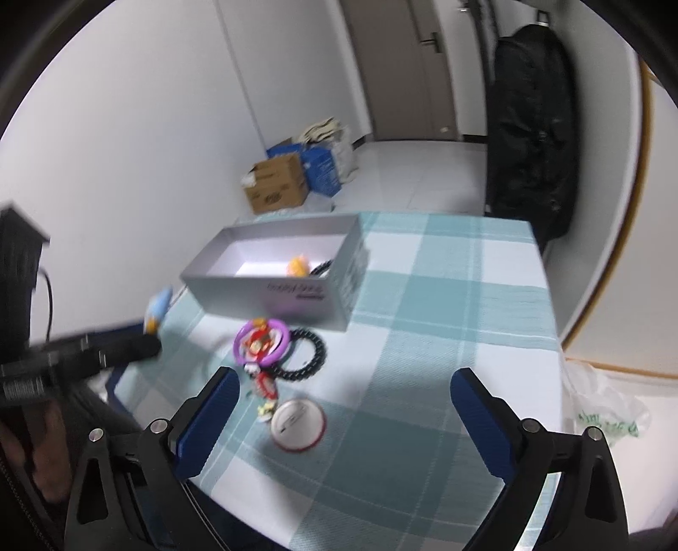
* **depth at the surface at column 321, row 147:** 132cm
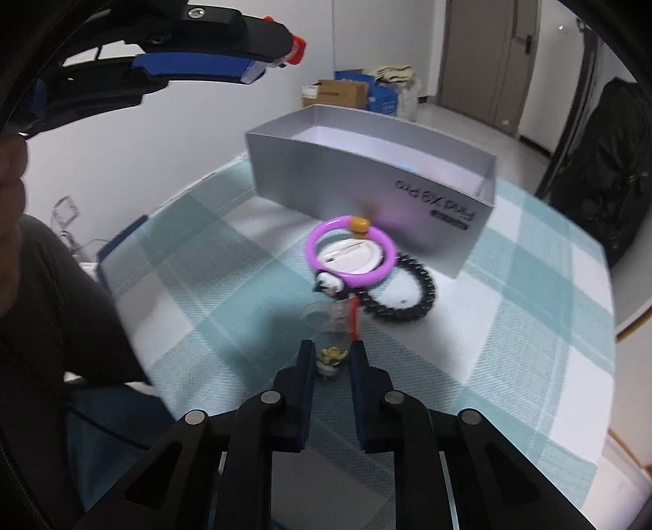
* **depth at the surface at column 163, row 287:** 15cm
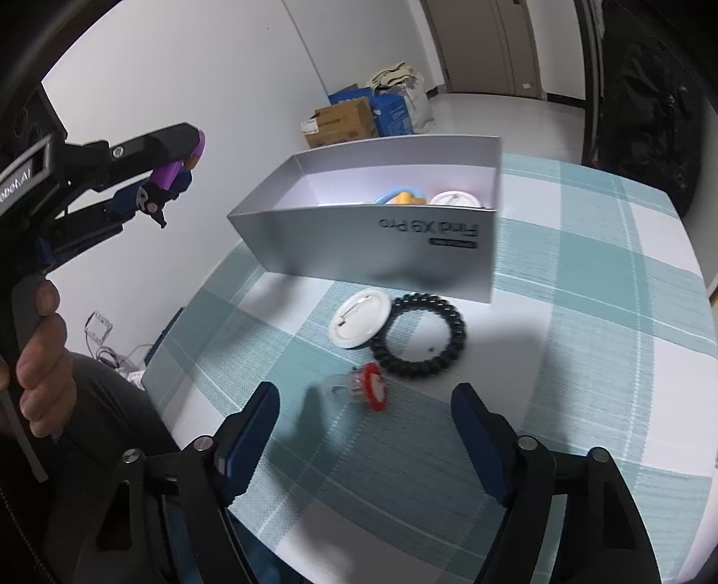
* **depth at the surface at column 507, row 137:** 107cm
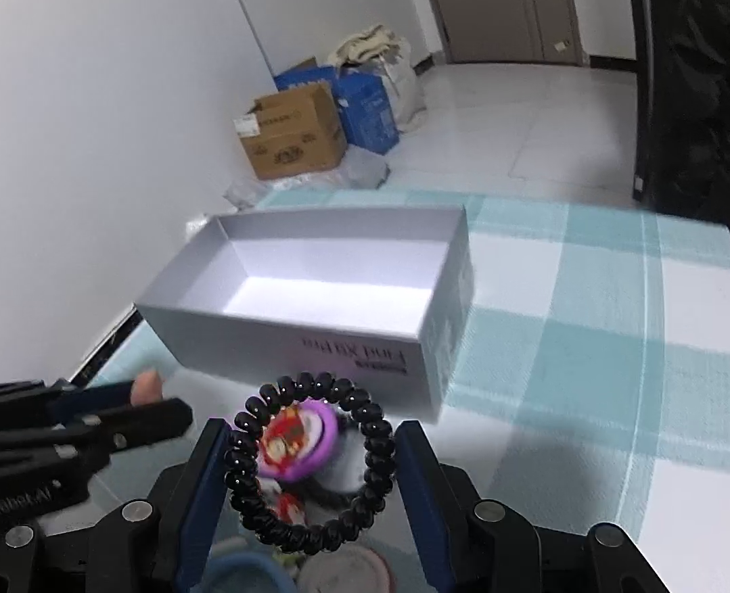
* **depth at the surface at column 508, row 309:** 24cm
